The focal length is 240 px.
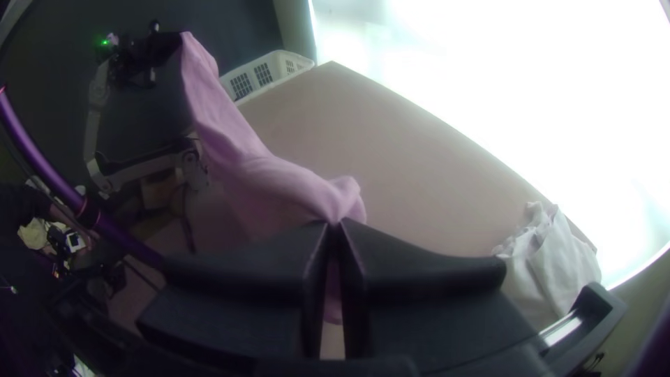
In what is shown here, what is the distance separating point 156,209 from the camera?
572 mm

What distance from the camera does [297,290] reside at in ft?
0.12

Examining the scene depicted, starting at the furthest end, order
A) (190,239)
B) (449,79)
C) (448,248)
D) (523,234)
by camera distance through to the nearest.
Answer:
(449,79) → (190,239) → (448,248) → (523,234)

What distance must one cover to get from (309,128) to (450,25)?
565mm

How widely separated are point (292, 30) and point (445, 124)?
1.31 meters

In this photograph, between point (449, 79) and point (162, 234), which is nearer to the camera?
point (162, 234)

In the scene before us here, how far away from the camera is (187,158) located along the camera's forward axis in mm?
532

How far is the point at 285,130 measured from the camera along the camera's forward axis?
71.5 cm

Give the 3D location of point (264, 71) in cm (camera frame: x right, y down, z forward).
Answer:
(-38.9, -48.7, 121.8)

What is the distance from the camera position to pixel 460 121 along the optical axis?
2.532 feet

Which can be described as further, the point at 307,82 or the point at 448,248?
the point at 307,82

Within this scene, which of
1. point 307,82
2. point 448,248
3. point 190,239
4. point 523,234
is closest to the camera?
point 523,234

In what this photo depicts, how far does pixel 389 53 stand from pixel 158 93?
4.969 feet

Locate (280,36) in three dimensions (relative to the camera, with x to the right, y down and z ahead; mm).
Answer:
(-430, -971, 1675)

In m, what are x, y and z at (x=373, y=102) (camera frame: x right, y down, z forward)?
(0.123, -0.187, 0.754)

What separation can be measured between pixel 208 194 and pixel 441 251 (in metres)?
0.59

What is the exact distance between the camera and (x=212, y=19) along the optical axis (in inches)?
50.96

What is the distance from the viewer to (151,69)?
0.35 metres

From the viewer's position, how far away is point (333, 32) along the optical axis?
113.0 cm

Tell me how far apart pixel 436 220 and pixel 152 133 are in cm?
186.3

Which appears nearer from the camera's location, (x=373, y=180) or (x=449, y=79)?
(x=373, y=180)

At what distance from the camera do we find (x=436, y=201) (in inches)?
19.48

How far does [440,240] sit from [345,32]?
1.02m
